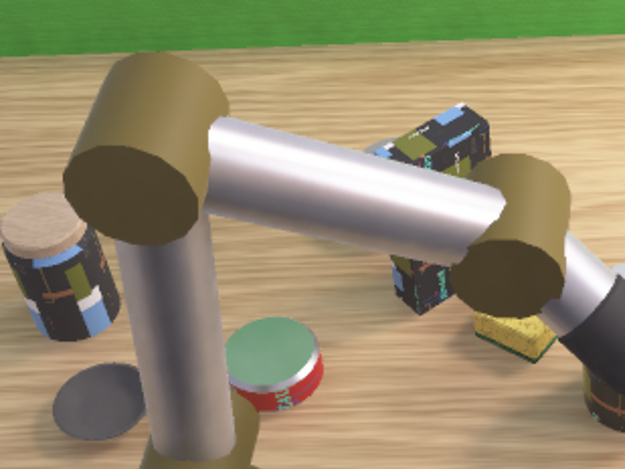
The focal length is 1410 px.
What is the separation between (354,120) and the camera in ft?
4.812

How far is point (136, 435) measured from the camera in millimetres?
1207

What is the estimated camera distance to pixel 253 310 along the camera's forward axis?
1292mm

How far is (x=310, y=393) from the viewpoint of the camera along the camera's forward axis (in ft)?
3.939

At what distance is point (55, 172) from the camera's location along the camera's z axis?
4.832 ft

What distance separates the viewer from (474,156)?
1181 millimetres

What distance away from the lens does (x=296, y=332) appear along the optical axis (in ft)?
3.989

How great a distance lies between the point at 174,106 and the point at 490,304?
259 millimetres

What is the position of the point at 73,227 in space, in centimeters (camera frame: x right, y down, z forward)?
(-19.9, -0.5, 122.5)

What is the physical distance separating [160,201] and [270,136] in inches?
3.25

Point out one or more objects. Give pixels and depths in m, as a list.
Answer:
- bowl (100, 401): 1.235 m
- can (274, 362): 1.195 m

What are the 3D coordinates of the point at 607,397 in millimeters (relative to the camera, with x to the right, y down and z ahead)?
(234, 129, 1099)

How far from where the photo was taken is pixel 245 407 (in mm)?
1053
